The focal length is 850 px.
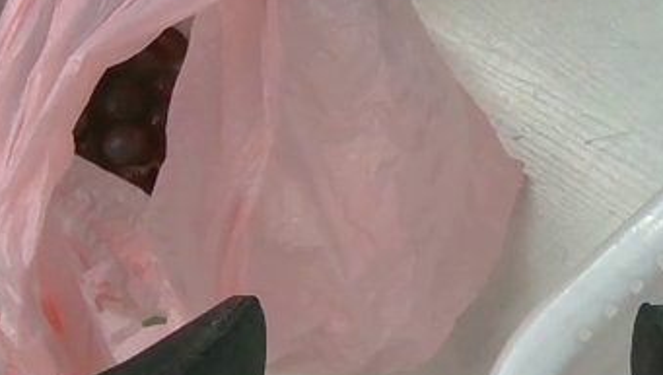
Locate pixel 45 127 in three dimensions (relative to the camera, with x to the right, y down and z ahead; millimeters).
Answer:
(-57, -12, 183)

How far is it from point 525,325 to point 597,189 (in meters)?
0.163

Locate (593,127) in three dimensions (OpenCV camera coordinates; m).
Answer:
(0.133, -0.031, 0.415)

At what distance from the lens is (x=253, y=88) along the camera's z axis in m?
0.235

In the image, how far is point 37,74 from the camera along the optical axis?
189mm

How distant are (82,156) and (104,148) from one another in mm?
10

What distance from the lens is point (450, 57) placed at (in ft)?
1.452

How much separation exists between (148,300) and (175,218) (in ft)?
0.416

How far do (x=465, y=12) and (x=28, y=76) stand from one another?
0.955 ft

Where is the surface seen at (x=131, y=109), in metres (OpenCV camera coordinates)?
(-0.096, -0.038, 0.435)

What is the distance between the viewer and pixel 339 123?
0.272 metres

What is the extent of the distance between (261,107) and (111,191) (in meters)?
0.203

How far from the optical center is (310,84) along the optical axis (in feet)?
0.830

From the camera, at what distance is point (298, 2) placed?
0.767ft

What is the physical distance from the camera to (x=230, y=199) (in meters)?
0.252

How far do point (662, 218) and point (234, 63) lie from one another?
142mm

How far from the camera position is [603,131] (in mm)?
413

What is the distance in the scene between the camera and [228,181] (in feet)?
0.817
